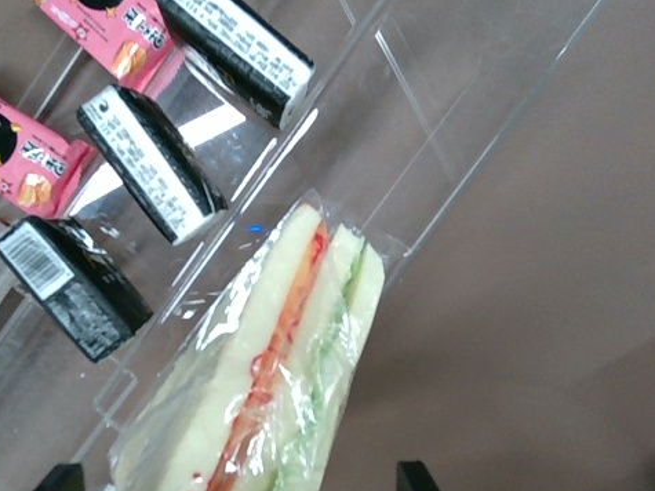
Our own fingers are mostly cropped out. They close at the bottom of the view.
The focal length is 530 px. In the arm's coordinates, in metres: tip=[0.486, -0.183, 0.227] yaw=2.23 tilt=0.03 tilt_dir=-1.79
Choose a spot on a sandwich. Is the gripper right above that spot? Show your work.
Sandwich: at (261, 436)
Spot straight below the gripper: (245, 467)
Gap right in the picture ~ 0.005 m
Gap up in the picture ~ 0.006 m
Picture right, in the arm's axes = (cos(yaw), sin(yaw)) = (cos(2.23), sin(2.23)) = (-0.612, 0.790)
Picture up, in the arm's axes = (-sin(yaw), cos(yaw)) = (-0.790, -0.612)
Move = gap right * picture right + gap up * picture up = 0.005 * (-0.612, 0.790) + 0.006 * (-0.790, -0.612) = (-0.008, 0.000) m
New position = tip + move = (0.486, -0.183) + (-0.008, 0.000) = (0.478, -0.183) m
Distance to move = sqrt((-0.008)**2 + 0.000**2) = 0.008 m
Lined up (within 0.02 m)? 0.008 < 0.02, so yes
